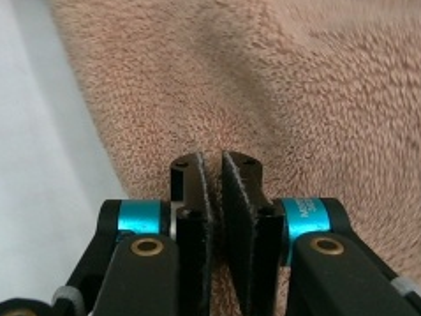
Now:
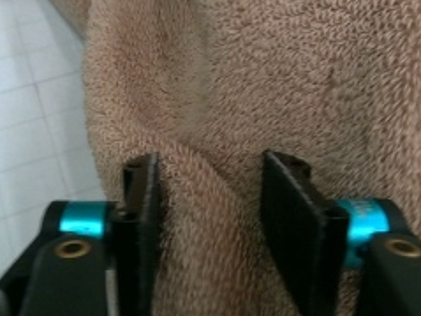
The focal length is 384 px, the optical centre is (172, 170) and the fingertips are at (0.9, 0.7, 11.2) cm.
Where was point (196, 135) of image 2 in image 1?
[192, 80]
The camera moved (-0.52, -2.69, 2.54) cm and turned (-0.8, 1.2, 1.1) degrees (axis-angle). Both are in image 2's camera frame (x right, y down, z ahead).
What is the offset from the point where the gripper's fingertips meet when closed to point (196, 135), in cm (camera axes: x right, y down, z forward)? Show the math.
Same point in image 1: (192, 80)
Lens distortion: small
With the camera's turn undone = (192, 80) rotated by (0.8, -1.2, -1.1) degrees = (182, 74)
Shift in y = 74 - 135 = -61 px
Pixels from centre = 74 - 170 = -96 px
Depth = (focal length × move down - pixels from centre × move ahead) / shift = (384 × (-2.69) - (-96) × 2.54) / (-61) = (-1032.96 - (-243.84)) / (-61) = -789.12 / (-61) = 12.9 cm
Right of the camera = (x - centre x) × depth / focal length = (196 - 172) × 12.9 / 384 = 0.8 cm
Down from the camera = (y - centre y) × depth / focal length = (135 - 170) × 12.9 / 384 = -1.2 cm
From the fingertips = (right, down, depth) - fingertips = (0.8, -1.2, 12.9) - (0.9, 0.7, 11.2) = (-0.1, -1.9, 1.7) cm
Is that point where the fingertips would close? no
